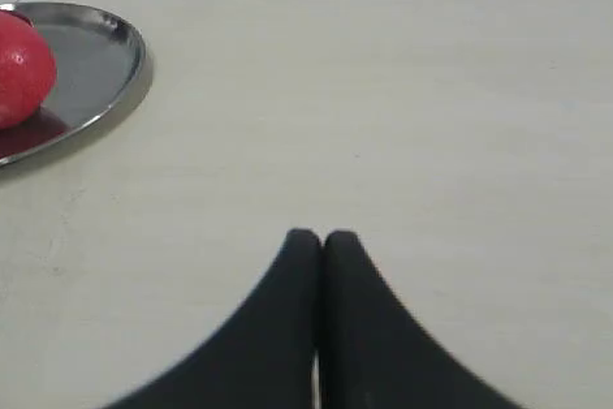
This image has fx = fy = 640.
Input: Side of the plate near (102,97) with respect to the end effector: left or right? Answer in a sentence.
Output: Pretty sure it's left.
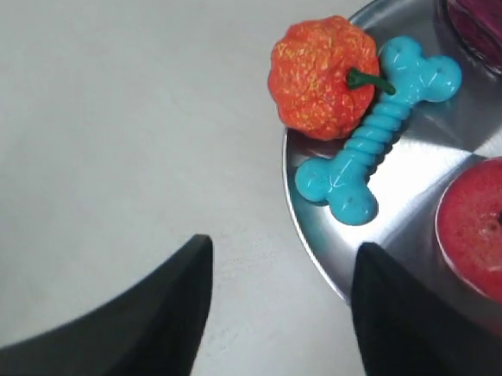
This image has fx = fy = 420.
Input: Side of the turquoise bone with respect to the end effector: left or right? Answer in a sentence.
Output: Pretty sure it's right.
